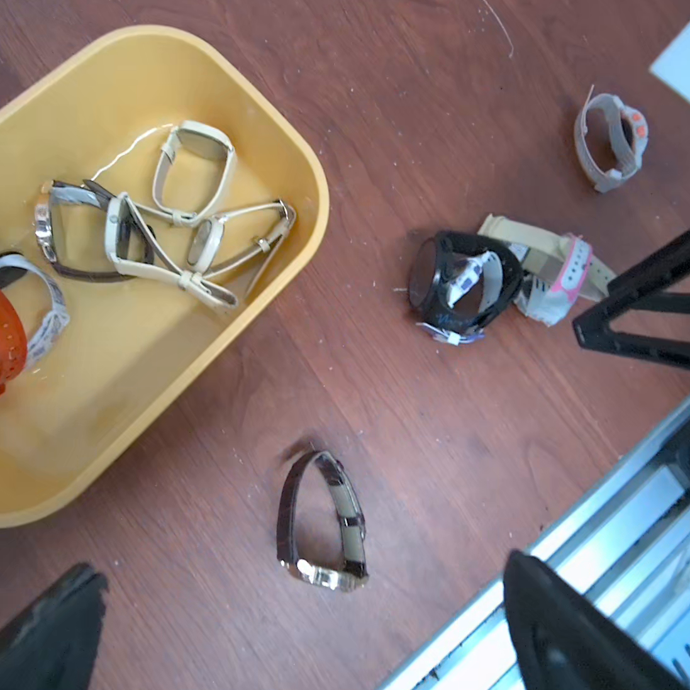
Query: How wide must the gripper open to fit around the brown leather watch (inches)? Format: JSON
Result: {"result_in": 2.1}
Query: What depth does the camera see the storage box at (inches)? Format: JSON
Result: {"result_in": 10.4}
